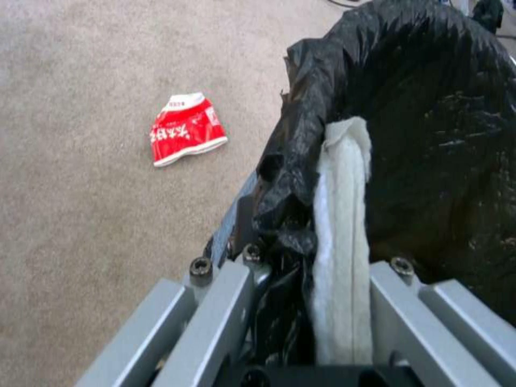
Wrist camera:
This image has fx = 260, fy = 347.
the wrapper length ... 145mm
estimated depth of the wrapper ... 549mm
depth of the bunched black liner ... 91mm
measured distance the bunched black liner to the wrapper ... 495mm
